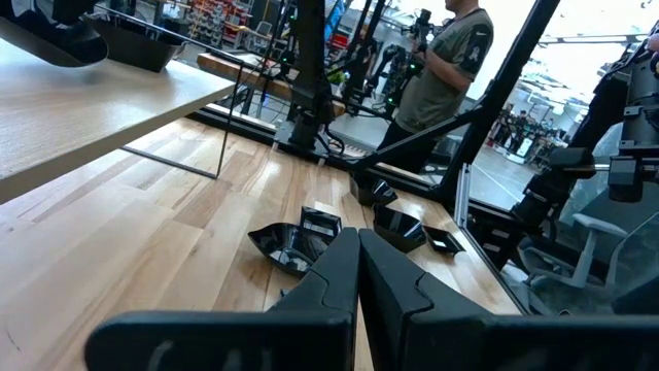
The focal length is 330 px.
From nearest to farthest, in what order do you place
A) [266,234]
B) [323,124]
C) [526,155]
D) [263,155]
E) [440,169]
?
[266,234], [263,155], [323,124], [440,169], [526,155]

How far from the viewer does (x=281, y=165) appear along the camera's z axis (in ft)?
2.250

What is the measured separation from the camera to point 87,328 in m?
0.246

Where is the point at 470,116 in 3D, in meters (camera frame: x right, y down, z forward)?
(0.319, -0.166, 0.767)

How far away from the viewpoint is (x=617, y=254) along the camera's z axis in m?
1.963

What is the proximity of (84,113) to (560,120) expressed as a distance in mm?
4350

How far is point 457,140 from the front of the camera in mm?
857

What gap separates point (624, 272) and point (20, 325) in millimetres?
2658

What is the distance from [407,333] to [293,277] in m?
0.331

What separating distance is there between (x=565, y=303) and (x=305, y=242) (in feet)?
8.669

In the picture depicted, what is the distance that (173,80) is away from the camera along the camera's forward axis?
364mm

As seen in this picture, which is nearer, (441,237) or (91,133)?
(91,133)

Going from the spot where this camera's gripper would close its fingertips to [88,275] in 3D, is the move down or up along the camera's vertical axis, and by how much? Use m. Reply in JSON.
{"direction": "down", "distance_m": 0.056}

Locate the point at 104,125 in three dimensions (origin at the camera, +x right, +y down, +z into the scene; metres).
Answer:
(-0.153, -0.043, 0.222)

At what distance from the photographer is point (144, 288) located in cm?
29.6

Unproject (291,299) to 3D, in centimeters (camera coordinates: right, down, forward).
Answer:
(-0.7, 2.0, 6.1)

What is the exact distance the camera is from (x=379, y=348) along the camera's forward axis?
0.079 meters

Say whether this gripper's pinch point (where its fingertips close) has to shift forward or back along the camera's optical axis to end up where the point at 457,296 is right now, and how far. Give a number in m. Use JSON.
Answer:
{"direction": "back", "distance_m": 0.045}

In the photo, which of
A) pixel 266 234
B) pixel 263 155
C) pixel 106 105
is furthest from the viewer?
pixel 263 155

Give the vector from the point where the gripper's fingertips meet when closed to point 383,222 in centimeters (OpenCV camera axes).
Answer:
(7.6, 3.6, 44.7)

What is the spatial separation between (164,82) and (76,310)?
22.7 cm

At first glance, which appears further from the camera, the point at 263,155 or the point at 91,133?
the point at 263,155

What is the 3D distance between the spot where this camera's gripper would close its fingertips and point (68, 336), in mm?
251

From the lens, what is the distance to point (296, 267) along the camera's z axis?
36.7cm

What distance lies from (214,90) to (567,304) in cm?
275.3

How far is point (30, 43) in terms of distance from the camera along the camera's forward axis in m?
0.246
